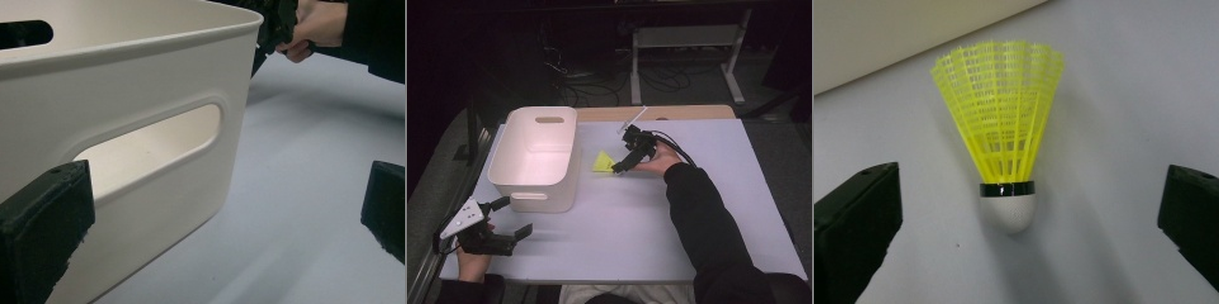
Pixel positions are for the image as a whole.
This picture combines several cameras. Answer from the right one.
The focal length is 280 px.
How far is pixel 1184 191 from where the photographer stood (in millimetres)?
82

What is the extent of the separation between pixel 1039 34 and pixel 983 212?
0.407ft

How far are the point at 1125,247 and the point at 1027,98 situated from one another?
0.087 metres

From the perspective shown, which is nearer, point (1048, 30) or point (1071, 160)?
point (1071, 160)

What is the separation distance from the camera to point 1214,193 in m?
0.073

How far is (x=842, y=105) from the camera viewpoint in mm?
176

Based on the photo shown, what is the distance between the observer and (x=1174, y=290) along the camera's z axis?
0.128m

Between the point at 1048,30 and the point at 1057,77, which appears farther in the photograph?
the point at 1048,30

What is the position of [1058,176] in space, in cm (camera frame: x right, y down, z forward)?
(2.3, 1.3, 15.1)

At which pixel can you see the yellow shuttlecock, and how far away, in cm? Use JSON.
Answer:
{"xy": [1004, 142], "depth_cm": 12.1}

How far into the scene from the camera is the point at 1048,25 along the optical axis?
0.189m

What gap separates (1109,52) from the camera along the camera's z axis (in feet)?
0.583

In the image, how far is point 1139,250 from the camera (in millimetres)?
135

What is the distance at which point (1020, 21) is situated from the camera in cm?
19.1

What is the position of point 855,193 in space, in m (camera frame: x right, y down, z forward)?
(-0.041, 0.010, 0.067)

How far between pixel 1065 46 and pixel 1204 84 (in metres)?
0.085

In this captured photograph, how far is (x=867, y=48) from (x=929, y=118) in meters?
0.052

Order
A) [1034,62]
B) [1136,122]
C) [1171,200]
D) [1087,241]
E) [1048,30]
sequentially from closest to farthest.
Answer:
[1171,200], [1034,62], [1087,241], [1136,122], [1048,30]
